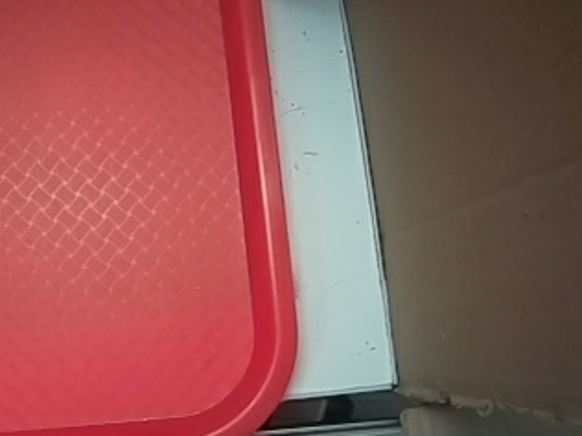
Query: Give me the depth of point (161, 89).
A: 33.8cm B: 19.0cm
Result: A
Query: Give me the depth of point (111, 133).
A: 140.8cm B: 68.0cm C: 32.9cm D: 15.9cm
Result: C
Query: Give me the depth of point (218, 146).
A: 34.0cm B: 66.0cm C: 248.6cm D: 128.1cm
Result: A
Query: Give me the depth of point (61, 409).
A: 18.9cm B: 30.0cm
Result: B
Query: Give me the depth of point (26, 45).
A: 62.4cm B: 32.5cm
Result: B
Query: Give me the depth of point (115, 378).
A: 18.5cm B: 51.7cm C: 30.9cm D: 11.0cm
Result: C
